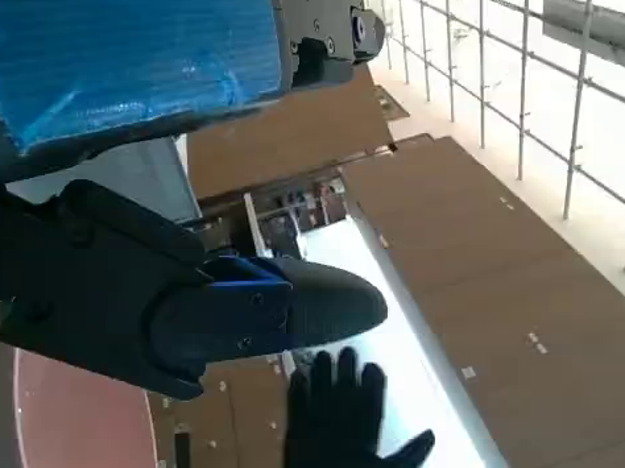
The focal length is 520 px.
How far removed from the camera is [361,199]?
3.577 meters

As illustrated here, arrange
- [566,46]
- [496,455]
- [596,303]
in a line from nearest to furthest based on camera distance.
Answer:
[496,455]
[596,303]
[566,46]

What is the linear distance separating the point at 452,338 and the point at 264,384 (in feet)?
3.215

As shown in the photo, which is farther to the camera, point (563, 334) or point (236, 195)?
point (236, 195)

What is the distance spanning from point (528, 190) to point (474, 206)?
797mm

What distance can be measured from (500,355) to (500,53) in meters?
2.557

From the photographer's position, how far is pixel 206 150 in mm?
4004

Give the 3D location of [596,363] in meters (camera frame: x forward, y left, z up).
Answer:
(2.362, -1.268, -0.576)

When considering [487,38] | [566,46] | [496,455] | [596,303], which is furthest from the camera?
[487,38]

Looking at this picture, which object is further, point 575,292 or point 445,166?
point 445,166

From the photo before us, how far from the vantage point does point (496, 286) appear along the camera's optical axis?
2.802m

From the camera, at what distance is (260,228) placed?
394.1 centimetres

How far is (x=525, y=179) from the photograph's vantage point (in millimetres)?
3967

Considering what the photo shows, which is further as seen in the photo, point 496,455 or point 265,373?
point 265,373

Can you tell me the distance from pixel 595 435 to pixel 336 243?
6.656ft

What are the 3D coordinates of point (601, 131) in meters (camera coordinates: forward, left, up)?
(3.304, -1.842, 0.657)

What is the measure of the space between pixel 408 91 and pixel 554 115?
1819 millimetres

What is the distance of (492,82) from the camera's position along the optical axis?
4.231 meters

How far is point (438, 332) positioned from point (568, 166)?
5.945 ft

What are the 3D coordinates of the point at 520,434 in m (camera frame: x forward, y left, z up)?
(2.201, -0.860, -0.831)

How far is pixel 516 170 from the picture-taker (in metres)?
4.070

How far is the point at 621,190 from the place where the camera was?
328.7cm

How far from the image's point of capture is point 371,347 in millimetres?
2979
